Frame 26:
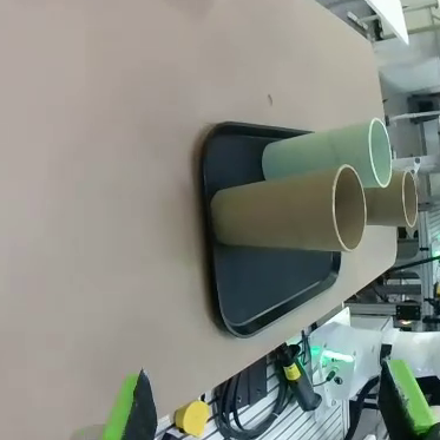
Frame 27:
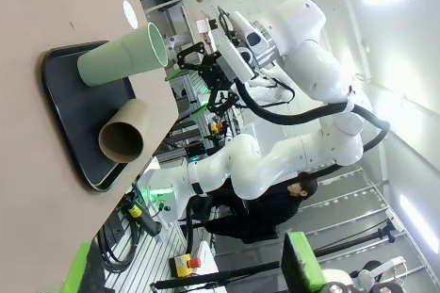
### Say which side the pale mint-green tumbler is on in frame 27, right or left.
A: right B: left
B

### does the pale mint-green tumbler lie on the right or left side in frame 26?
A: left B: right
B

